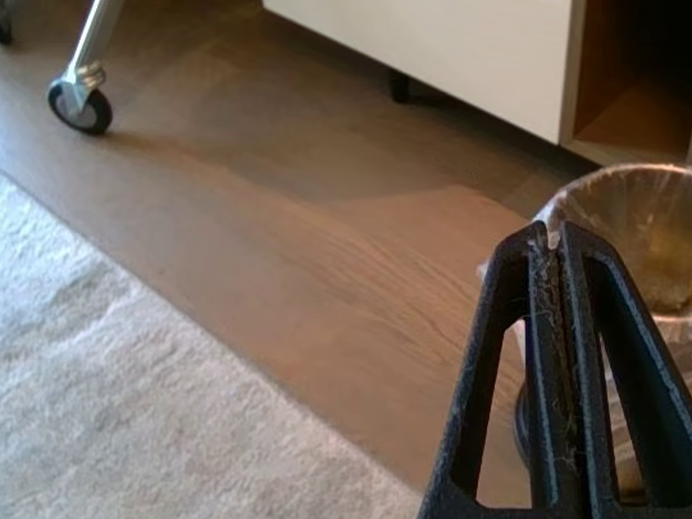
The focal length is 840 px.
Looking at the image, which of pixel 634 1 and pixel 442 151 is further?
pixel 442 151

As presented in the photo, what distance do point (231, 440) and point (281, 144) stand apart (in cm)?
56.6

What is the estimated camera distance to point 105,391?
1.052 m

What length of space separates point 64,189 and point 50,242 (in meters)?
0.125

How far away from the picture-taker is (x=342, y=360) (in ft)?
3.441

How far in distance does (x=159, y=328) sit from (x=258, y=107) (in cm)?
49.7

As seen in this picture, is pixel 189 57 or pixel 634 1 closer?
pixel 634 1

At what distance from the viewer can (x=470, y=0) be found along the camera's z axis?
3.602ft

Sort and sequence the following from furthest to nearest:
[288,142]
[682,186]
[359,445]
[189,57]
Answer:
1. [189,57]
2. [288,142]
3. [359,445]
4. [682,186]

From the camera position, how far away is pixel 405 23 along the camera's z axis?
122.7cm

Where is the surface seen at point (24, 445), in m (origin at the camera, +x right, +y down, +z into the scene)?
(-0.358, 0.213, 1.008)

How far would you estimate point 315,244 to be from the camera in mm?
1208

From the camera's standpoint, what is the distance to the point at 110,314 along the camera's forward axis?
1.141 m

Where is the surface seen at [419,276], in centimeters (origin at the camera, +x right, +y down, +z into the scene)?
(10.3, 2.5, 114.1)

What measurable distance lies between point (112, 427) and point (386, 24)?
67.8cm

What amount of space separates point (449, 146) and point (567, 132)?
0.269 metres

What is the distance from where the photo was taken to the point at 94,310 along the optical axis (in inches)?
45.37

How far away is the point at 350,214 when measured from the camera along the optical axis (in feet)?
4.090

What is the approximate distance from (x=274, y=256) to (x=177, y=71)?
0.533m

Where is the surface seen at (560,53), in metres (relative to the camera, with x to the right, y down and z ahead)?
(0.269, -0.257, 1.030)

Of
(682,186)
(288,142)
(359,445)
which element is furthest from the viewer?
(288,142)

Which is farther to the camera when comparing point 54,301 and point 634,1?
point 54,301

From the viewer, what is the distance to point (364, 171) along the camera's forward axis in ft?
4.307
